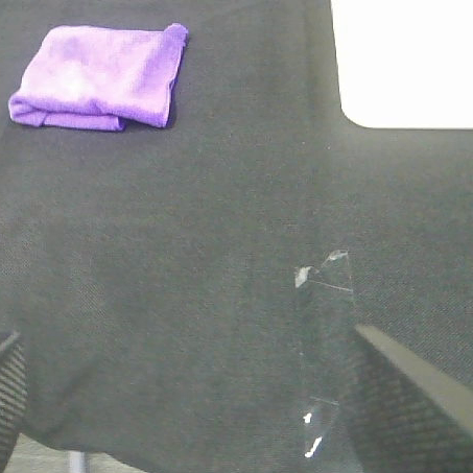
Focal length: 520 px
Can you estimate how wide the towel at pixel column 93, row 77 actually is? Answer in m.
0.169

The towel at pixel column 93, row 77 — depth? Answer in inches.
22.8

